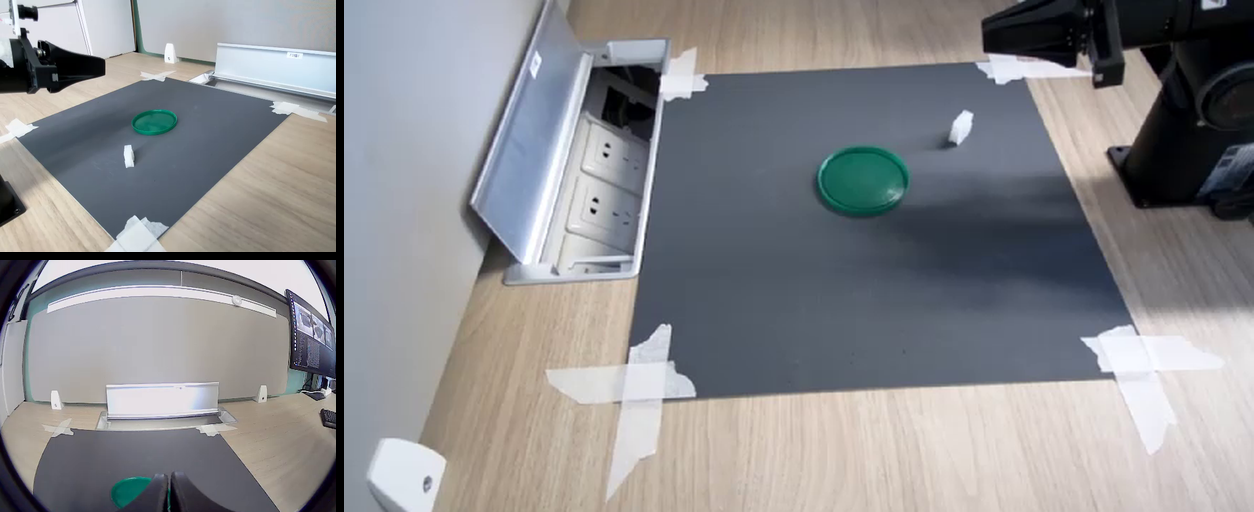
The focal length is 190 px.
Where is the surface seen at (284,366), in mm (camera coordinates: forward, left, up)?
(552, -441, 72)

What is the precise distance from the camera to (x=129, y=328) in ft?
1.446

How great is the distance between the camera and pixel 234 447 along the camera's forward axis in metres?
0.326

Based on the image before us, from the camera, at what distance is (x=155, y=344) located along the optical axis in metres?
0.465

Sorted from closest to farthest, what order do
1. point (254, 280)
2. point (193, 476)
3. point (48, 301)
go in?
point (193, 476), point (48, 301), point (254, 280)

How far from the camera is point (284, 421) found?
411mm

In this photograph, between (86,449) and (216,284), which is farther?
(216,284)

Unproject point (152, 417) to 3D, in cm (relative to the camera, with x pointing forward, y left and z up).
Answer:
(49.9, 4.4, -8.6)

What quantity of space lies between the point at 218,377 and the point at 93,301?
1.405 ft

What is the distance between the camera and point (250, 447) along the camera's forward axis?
0.316 metres

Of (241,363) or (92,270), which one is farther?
(241,363)

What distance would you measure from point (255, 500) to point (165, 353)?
419 millimetres

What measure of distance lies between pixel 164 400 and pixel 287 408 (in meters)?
0.425

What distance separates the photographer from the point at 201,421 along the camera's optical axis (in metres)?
0.477

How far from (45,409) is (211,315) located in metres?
0.584

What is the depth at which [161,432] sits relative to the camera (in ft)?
1.287

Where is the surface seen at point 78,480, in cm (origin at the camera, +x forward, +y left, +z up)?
(20.2, 14.7, -15.3)

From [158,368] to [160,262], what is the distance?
31.2 centimetres

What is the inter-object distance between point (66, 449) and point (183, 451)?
0.783 ft

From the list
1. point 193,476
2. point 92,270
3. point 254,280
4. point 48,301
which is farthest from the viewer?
point 254,280

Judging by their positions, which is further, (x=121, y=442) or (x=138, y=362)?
(x=138, y=362)

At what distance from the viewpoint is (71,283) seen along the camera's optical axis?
1.250 ft

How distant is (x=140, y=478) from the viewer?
0.771 ft
